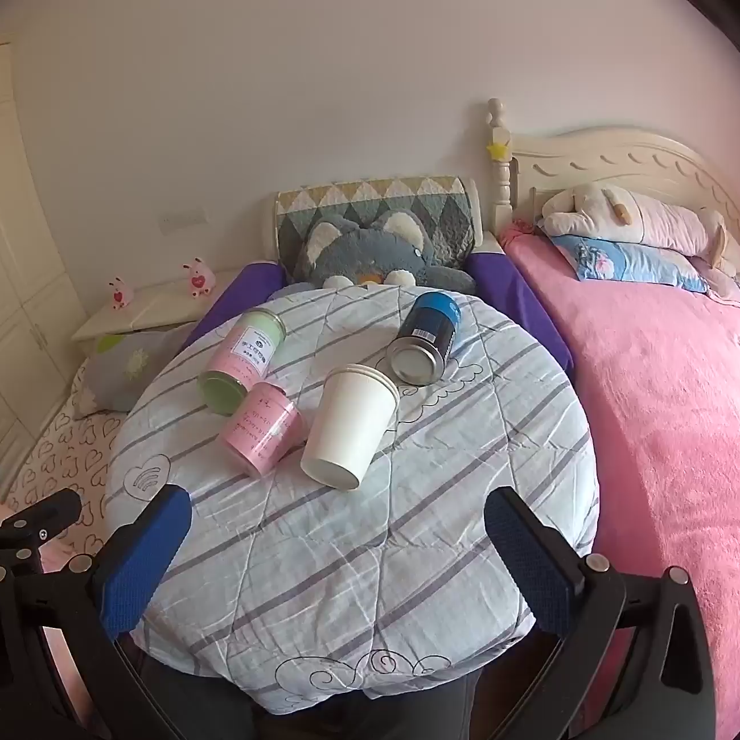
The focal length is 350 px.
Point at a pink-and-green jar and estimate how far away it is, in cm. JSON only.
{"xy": [240, 364], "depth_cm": 36.9}
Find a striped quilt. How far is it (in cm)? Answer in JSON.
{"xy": [371, 569], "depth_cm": 23.7}
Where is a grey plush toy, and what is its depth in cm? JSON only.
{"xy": [371, 250], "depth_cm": 97.3}
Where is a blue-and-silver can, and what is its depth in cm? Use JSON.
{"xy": [425, 341], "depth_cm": 34.3}
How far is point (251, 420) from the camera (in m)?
0.299
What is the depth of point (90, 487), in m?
0.892
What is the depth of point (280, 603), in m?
0.226
